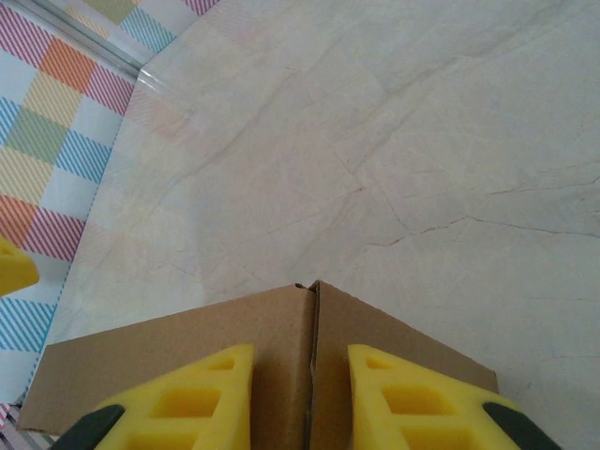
What planar move lines the claw up with the brown box located at (301, 328), no forward motion?
Left by 0.000 m / up by 0.012 m
